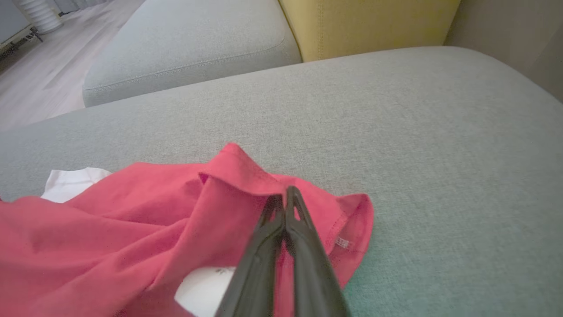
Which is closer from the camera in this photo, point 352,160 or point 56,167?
point 352,160

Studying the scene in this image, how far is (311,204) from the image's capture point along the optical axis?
16.2 cm

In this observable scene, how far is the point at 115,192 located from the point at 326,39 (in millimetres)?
456

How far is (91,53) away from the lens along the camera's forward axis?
159.7cm

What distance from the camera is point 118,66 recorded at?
1.654ft

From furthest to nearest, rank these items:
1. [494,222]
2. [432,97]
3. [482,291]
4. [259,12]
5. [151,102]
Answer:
[259,12]
[151,102]
[432,97]
[494,222]
[482,291]

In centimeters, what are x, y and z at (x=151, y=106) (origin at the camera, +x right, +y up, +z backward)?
(-19.8, 10.6, -32.7)

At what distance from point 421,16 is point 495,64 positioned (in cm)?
17.2

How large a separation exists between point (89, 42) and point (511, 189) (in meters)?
2.704

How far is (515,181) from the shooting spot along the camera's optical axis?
185mm

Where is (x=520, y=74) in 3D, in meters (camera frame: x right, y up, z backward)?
(0.358, 0.153, -0.302)

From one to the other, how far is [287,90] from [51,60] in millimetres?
2467

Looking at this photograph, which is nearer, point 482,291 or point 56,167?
point 482,291

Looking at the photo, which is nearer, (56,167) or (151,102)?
(56,167)

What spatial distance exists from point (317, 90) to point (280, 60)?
10.85 inches

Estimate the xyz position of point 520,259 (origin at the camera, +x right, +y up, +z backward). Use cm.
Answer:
(17.8, -6.2, -15.1)

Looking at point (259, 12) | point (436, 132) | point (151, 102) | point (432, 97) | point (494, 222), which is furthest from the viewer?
point (259, 12)

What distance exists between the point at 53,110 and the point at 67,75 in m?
0.464

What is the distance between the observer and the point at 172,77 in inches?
19.50

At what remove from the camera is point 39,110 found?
118.5 cm

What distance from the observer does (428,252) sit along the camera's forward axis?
161mm

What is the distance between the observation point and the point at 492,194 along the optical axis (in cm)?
18.1

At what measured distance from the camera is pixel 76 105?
3.727 ft
